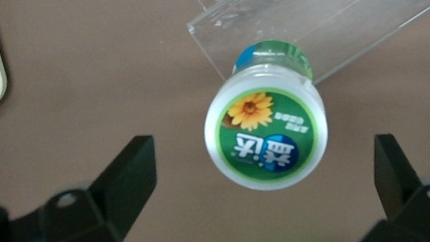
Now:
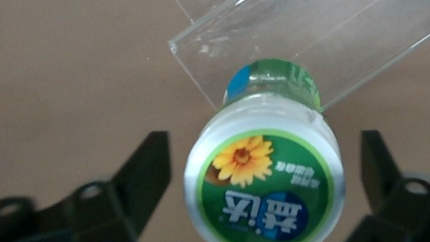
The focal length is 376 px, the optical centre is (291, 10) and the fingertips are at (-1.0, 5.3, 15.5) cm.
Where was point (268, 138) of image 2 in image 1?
[269, 94]
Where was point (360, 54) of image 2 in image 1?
[347, 38]
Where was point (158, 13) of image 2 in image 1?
[172, 0]
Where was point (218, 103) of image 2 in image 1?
[228, 75]
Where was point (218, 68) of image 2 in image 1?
[228, 47]
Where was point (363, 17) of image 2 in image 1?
[349, 7]
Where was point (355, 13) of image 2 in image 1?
[343, 4]
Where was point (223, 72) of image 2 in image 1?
[232, 51]
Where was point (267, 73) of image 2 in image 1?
[269, 49]
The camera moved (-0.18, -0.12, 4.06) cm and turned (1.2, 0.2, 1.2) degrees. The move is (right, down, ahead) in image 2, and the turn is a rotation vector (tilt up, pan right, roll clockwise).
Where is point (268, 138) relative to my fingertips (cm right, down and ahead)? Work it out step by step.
Match in image 1: (269, 94)
Lens distortion: small
Without the rotation = (269, 94) rotated by (-1.2, -0.2, -1.2) degrees = (269, 103)
Disparity in y = 103 - 138 = -35 px
Pixels from centre = 103 - 10 = 93 px
Depth = (focal length * move down - pixels from centre * move ahead) / disparity = (376 * (-0.12) - 93 * 4.06) / (-35) = (-45.12 - 377.58) / (-35) = -422.7 / (-35) = 12.1 cm
Right of the camera = (x - centre x) * depth / focal length = (268 - 291) * 12.1 / 376 = -0.7 cm
Down from the camera = (y - centre y) * depth / focal length = (138 - 10) * 12.1 / 376 = 4.1 cm
Offset = (right, down, depth) - fingertips = (-0.7, 4.1, 12.1) - (-1.0, 5.3, 15.5) = (0.3, -1.2, -3.4) cm
Between the fingers? maybe
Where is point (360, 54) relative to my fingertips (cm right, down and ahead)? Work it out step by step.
Match in image 1: (347, 38)
Lens distortion: small
Without the rotation = (347, 38) rotated by (-1.2, -0.2, -1.2) degrees = (346, 45)
Disparity in x = 346 - 360 = -14 px
Pixels from centre = 346 - 291 = 55 px
Depth = (focal length * move right - pixels from centre * move ahead) / disparity = (376 * (-0.18) - 55 * 4.06) / (-14) = (-67.68 - 223.3) / (-14) = -290.98 / (-14) = 20.8 cm
Right of the camera = (x - centre x) * depth / focal length = (360 - 291) * 20.8 / 376 = 3.8 cm
Down from the camera = (y - centre y) * depth / focal length = (54 - 10) * 20.8 / 376 = 2.4 cm
Offset = (right, down, depth) - fingertips = (3.8, 2.4, 20.8) - (-1.0, 5.3, 15.5) = (4.8, -2.9, 5.3) cm
Between the fingers? no
